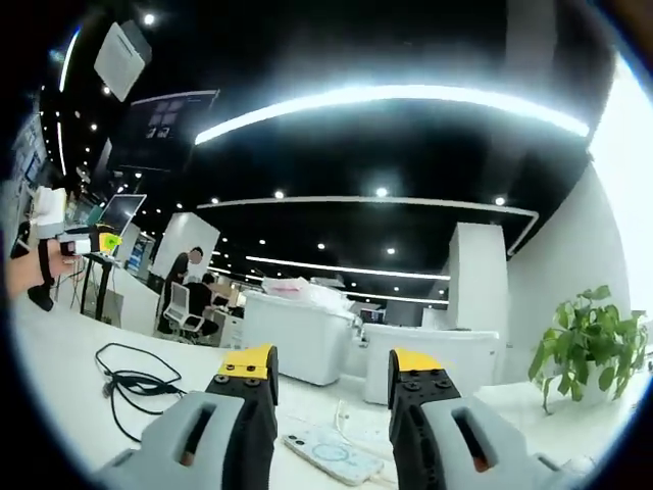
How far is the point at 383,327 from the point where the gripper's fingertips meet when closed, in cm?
47.6

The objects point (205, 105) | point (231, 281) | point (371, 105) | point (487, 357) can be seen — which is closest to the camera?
point (487, 357)

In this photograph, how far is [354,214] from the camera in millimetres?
3748

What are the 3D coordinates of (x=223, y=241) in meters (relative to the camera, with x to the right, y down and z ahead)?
(-3.353, -0.109, 5.722)

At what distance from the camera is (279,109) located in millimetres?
1684

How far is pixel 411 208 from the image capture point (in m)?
3.245

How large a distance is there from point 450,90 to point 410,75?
486 mm

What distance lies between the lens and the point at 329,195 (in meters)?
3.286

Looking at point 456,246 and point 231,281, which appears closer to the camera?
point 456,246

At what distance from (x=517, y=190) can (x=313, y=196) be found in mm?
3044

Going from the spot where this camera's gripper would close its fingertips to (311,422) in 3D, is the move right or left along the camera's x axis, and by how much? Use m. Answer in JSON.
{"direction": "left", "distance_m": 0.065}

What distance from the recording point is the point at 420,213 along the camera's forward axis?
328.1 cm

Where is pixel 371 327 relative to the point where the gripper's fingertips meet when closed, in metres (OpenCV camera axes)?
(0.084, 0.176, 0.445)

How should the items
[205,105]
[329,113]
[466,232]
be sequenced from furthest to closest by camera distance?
[466,232] → [329,113] → [205,105]

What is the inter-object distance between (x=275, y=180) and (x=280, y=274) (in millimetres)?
2939

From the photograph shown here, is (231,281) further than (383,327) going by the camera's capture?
Yes

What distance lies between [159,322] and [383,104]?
13.600 ft

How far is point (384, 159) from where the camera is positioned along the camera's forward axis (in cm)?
249.8

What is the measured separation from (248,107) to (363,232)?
2.993 m

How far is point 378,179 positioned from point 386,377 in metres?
2.661

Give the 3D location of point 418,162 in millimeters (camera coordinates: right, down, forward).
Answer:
(984, -1004, 2370)

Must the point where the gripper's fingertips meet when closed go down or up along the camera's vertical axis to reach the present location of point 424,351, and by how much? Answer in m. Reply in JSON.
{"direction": "down", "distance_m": 0.233}

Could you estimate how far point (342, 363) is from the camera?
2.392 ft

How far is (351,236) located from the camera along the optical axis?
442.3 cm

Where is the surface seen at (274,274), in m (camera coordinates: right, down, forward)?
(-1.675, 0.770, 5.534)

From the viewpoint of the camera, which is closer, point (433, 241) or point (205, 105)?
point (205, 105)

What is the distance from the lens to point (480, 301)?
2192 mm
